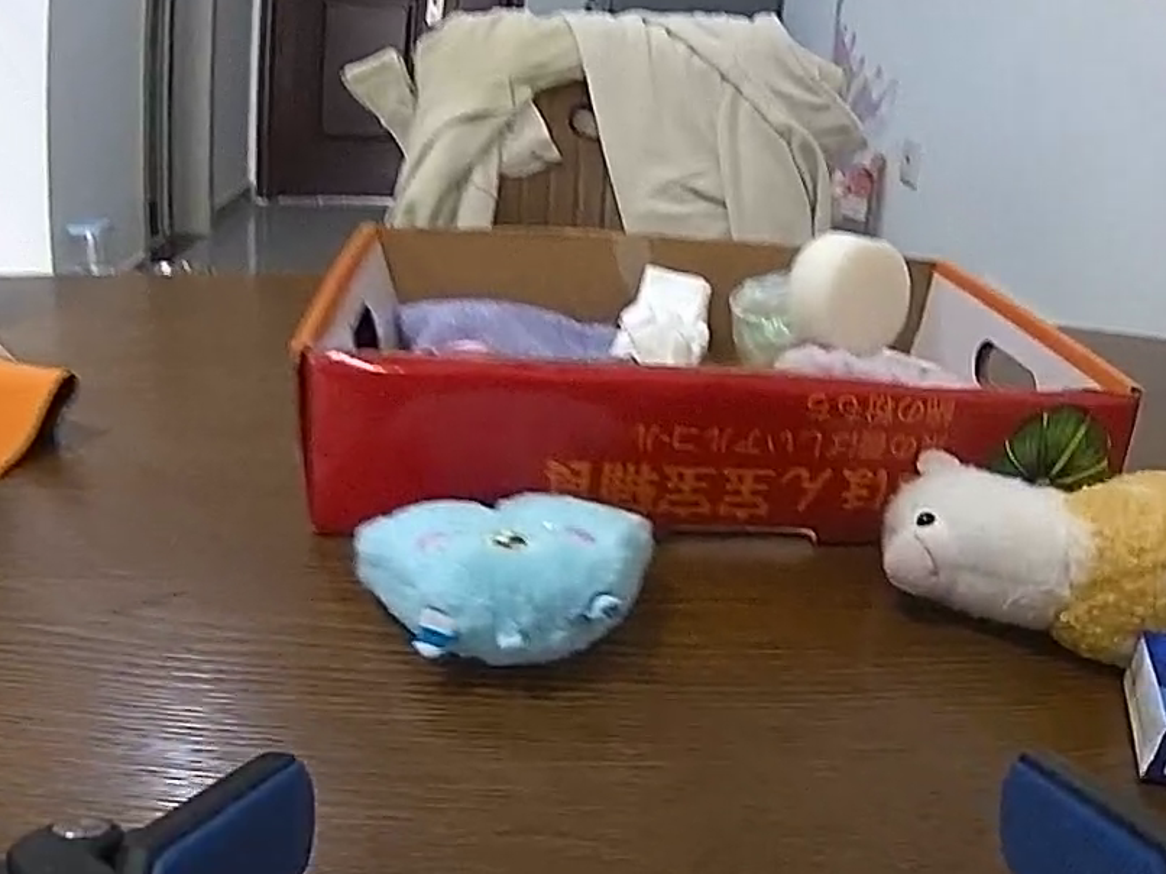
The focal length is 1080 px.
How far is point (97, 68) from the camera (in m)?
2.638
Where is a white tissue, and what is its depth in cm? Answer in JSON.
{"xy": [661, 330], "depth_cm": 51.0}
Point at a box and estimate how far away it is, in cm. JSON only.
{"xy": [702, 449], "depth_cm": 38.5}
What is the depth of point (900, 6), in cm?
195.8
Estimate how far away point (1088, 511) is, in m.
0.340
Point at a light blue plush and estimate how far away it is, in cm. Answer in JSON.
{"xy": [524, 579], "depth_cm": 30.7}
